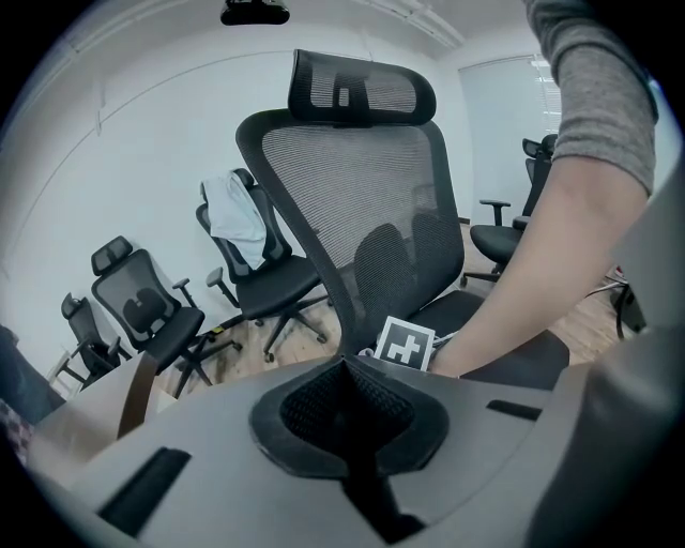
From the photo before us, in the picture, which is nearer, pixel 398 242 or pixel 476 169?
pixel 398 242

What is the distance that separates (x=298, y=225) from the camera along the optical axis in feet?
0.843

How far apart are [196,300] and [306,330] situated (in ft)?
3.340

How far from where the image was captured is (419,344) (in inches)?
7.16

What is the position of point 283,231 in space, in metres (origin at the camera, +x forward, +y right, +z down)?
(1.129, -0.422, -0.325)

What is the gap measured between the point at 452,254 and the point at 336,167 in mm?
381

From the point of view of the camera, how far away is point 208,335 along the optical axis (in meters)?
1.231

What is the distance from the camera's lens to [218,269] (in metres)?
0.786

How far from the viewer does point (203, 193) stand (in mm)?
791

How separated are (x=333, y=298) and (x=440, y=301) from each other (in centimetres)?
42.2

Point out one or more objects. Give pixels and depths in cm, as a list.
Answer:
- backrest [364, 213]: 30.7 cm

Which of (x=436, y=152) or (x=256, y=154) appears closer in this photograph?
(x=256, y=154)

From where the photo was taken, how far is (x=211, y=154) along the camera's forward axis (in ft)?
2.608

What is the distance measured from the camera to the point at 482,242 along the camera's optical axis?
0.779 metres

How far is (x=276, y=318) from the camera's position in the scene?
137.5 cm

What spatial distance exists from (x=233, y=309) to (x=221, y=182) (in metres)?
1.082

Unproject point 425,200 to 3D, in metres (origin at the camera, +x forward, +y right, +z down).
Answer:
(0.355, 0.212, -0.188)

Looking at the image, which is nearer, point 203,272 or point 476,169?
point 203,272
